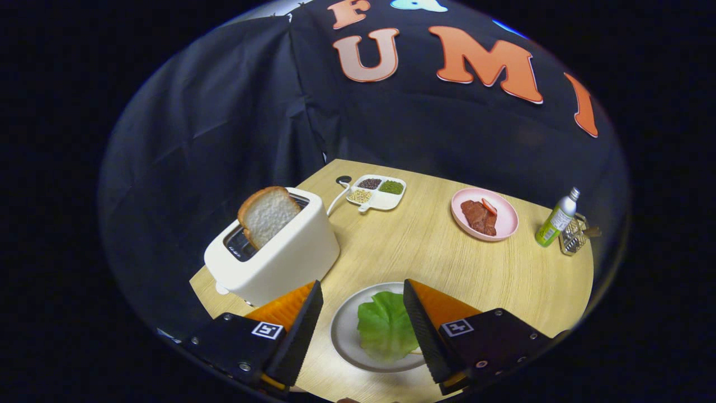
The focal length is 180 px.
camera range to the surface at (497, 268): 11.8 inches
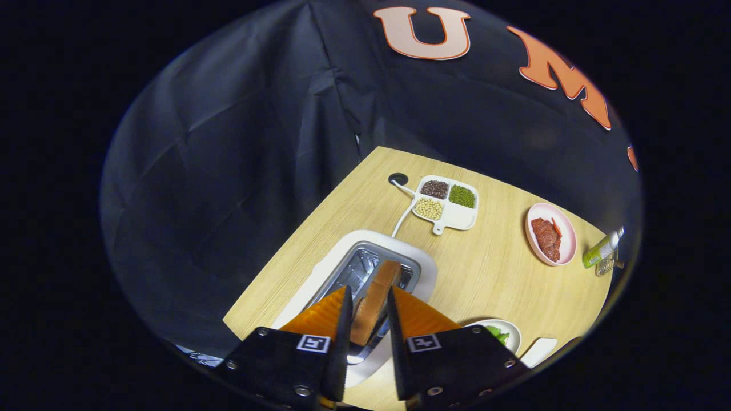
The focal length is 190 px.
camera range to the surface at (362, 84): 24.3 inches
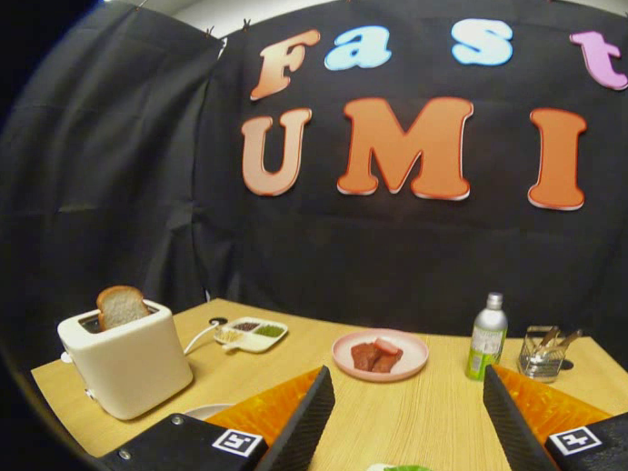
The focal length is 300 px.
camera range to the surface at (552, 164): 22.3 inches
